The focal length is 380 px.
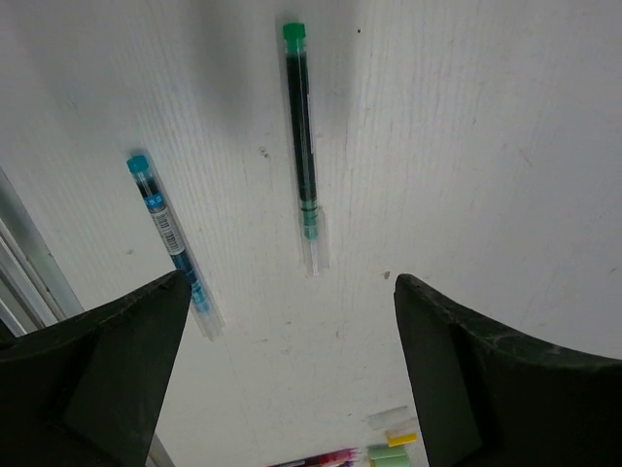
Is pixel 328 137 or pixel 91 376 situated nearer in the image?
pixel 91 376

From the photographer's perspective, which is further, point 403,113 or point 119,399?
point 403,113

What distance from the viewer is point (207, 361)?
0.304 metres

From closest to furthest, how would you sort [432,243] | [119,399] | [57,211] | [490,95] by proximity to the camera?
[119,399], [490,95], [57,211], [432,243]

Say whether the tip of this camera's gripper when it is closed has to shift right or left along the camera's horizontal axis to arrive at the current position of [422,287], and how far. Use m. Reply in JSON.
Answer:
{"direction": "right", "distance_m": 0.044}

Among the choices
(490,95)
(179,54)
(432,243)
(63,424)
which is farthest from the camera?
(432,243)

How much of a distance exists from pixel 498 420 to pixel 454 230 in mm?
186

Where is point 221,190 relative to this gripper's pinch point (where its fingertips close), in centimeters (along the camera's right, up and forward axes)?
(-4.0, 4.3, 6.1)

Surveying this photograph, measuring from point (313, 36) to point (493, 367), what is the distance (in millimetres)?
152

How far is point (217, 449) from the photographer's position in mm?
396

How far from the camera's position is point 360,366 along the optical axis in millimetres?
324

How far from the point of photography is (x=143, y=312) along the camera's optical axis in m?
0.109

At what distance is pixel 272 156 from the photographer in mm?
201

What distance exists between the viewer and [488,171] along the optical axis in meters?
0.217

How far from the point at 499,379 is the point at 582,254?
0.253 metres

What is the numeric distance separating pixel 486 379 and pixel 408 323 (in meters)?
0.055

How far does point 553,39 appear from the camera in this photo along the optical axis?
6.93 inches

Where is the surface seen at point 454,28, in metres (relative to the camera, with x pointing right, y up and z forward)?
(0.068, 0.094, 0.170)

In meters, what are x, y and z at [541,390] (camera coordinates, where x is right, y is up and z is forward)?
(0.035, -0.023, 0.056)

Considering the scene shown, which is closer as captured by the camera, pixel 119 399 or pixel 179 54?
pixel 119 399

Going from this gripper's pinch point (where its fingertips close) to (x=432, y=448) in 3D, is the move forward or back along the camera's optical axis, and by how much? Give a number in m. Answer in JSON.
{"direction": "back", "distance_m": 0.045}

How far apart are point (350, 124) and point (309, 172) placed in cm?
3.2

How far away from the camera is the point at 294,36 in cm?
16.2

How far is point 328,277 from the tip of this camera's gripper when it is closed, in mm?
111

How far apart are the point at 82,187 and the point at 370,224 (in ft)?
0.537

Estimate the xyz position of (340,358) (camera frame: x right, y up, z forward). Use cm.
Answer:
(3.0, -10.0, 31.4)

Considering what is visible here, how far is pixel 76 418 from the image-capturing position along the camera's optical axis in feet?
0.255
